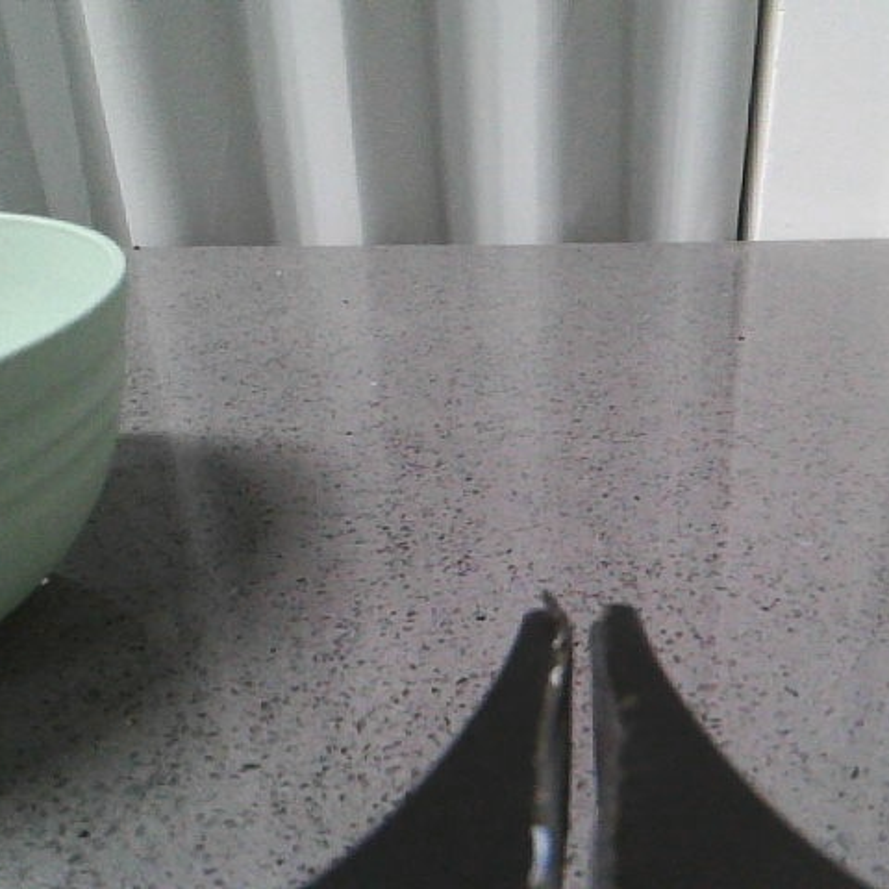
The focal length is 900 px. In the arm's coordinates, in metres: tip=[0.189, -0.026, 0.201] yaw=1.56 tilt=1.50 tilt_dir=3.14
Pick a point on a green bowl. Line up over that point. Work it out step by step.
Green bowl: pixel (47, 276)
Where the gripper would land: below the image
Gap right in the image ~ -0.163 m
Gap up in the image ~ 0.190 m
Image right, in the arm's axes = (cos(yaw), sin(yaw)) = (cos(1.56), sin(1.56)) = (0.011, 1.000)
Image up, in the arm's axes = (-sin(yaw), cos(yaw)) = (-1.000, 0.011)
Move = gap right * image right + gap up * image up = -0.163 * (0.011, 1.000) + 0.190 * (-1.000, 0.011) = (-0.192, -0.161) m
Goal = tip + move = (0.189, -0.026) + (-0.192, -0.161) = (-0.003, -0.187) m
Length of the move = sqrt((-0.192)**2 + (-0.161)**2) = 0.251 m
Lined up before moving (within 0.02 m)? 0.251 >= 0.02, so no
